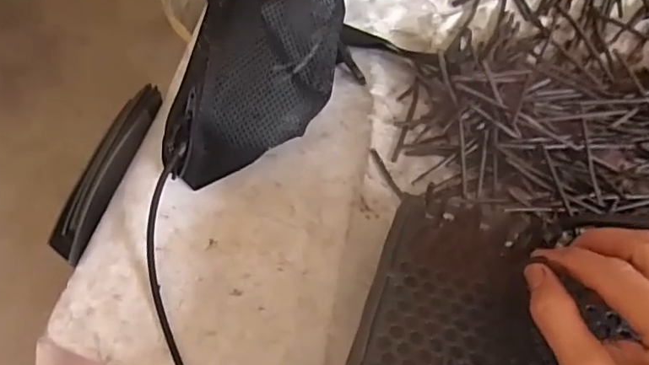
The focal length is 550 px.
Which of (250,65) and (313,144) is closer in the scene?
(250,65)

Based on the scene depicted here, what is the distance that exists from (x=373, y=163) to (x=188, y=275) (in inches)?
7.06

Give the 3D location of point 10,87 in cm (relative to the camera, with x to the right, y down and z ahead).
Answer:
(-74.4, -22.5, 124.1)

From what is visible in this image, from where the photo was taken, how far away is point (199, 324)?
408 mm

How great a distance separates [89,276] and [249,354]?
5.45 inches

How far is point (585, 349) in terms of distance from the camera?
0.918 feet

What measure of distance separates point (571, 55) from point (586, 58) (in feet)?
0.04

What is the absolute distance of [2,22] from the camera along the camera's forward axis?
1.34 m

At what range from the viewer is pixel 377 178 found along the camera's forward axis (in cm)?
47.2

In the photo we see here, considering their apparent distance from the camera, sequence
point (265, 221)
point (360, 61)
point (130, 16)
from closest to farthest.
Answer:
1. point (265, 221)
2. point (360, 61)
3. point (130, 16)

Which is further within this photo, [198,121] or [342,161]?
[342,161]

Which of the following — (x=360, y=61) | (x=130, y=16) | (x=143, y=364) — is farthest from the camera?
(x=130, y=16)

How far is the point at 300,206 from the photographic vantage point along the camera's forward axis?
453mm

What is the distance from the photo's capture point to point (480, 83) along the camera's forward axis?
492 millimetres

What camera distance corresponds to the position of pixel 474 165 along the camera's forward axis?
47.3 cm

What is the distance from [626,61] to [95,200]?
488 mm

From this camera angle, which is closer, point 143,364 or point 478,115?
point 143,364

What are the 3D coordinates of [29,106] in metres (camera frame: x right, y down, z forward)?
(-0.679, -0.174, 1.213)

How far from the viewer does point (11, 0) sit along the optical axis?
4.518ft

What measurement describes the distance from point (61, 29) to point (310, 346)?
1239 mm

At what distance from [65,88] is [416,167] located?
40.77 inches

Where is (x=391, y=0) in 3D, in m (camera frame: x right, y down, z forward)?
(0.066, -0.184, 0.561)

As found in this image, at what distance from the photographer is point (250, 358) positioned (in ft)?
1.33
